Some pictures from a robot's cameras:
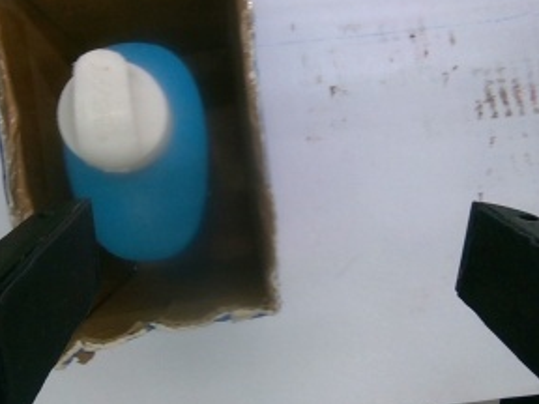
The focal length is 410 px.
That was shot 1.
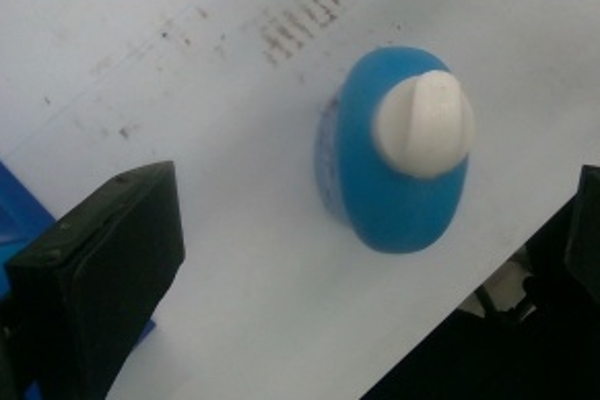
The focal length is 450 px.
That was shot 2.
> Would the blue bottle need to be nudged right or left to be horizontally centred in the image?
left
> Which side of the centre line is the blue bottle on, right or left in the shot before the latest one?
left
